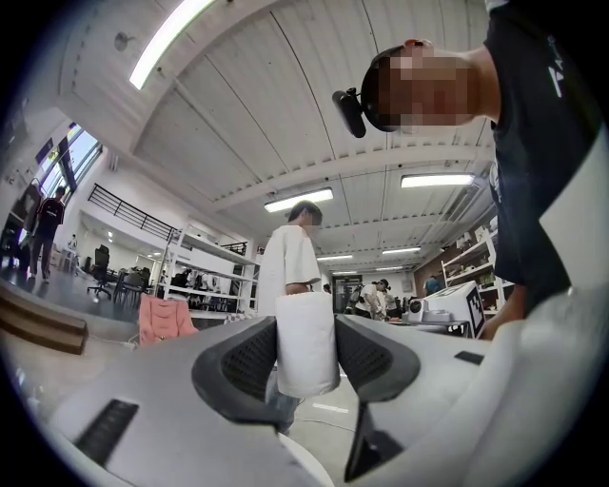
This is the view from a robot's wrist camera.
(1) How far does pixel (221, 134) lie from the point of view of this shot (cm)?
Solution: 145.8 centimeters
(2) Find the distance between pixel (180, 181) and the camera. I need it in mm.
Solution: 2085 millimeters
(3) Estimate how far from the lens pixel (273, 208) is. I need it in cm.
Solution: 241.4 centimeters
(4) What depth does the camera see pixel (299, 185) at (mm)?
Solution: 2418 millimeters
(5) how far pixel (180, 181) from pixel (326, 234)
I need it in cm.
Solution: 372.7 centimeters
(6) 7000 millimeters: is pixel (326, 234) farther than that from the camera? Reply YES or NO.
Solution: NO
